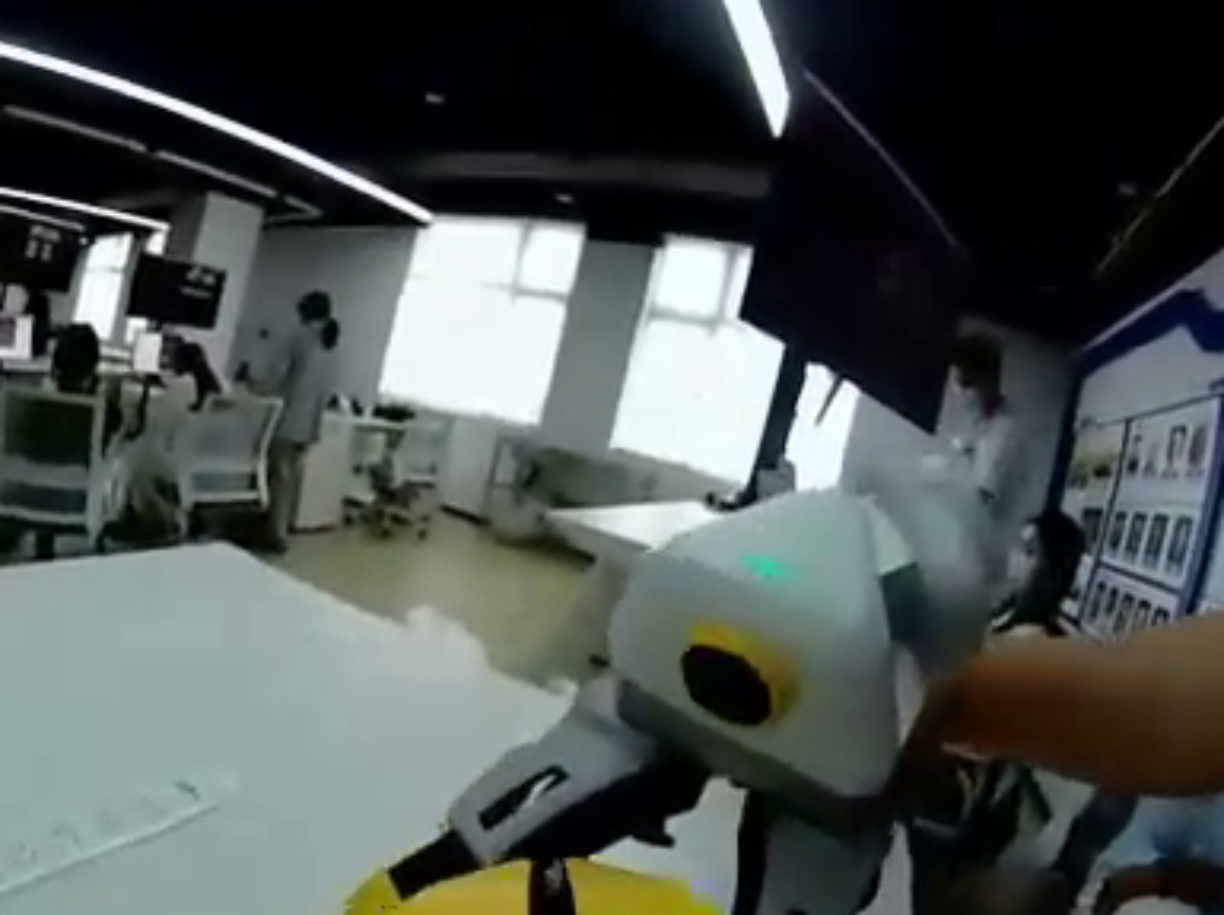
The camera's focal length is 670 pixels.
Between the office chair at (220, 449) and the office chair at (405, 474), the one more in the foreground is the office chair at (220, 449).
